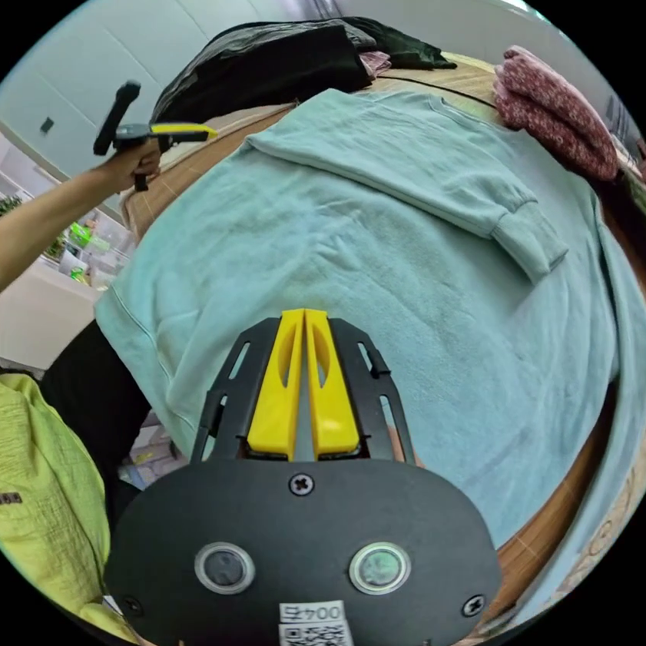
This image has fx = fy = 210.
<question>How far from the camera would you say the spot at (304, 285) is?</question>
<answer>19.4 cm</answer>
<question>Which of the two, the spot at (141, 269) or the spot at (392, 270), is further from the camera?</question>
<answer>The spot at (141, 269)</answer>
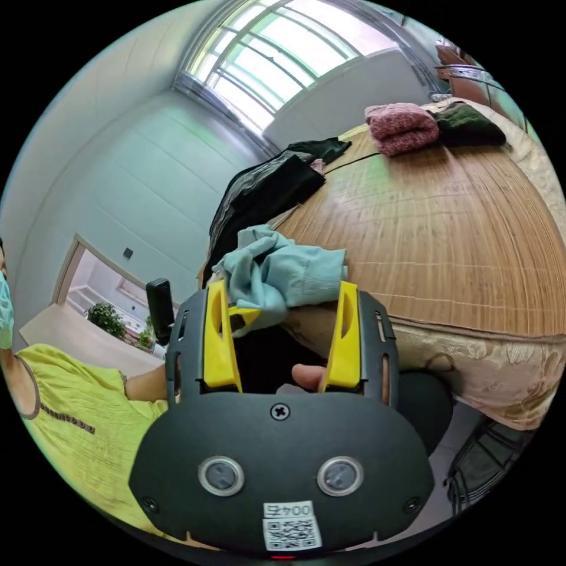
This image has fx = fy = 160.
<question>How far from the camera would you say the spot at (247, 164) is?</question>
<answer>234.8 cm</answer>
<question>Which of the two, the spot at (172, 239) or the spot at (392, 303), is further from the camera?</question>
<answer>The spot at (172, 239)</answer>
